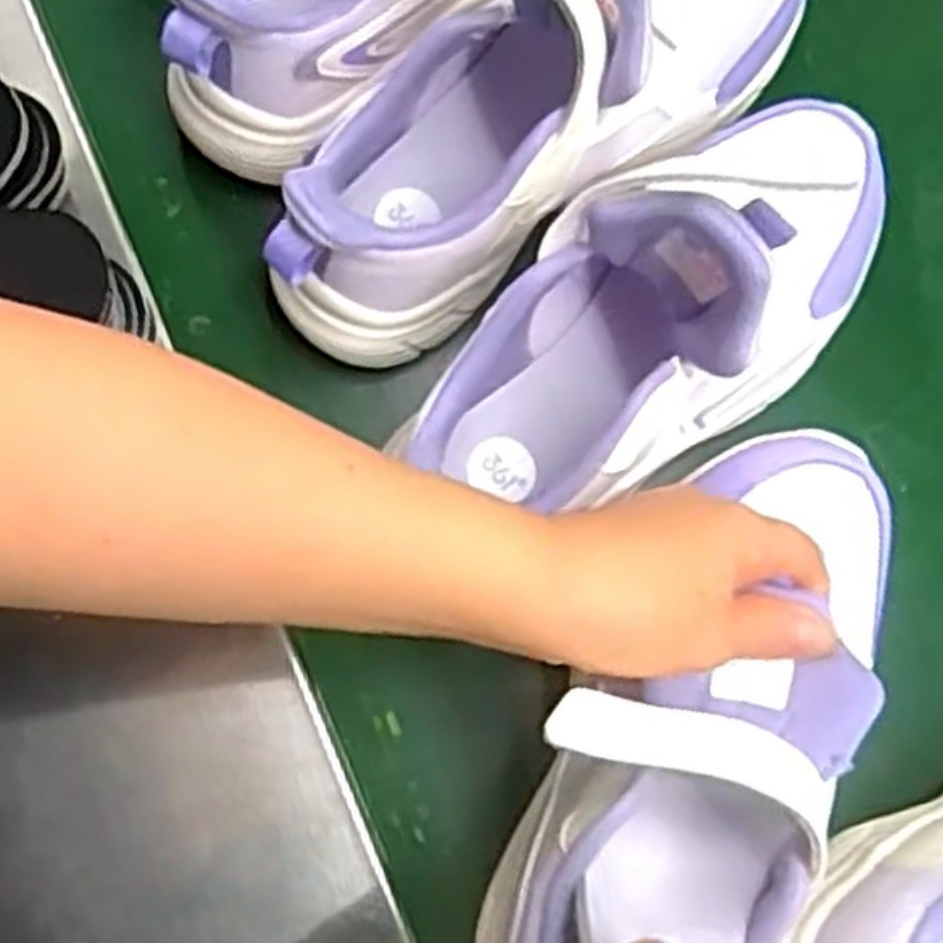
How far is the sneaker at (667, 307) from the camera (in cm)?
41.6
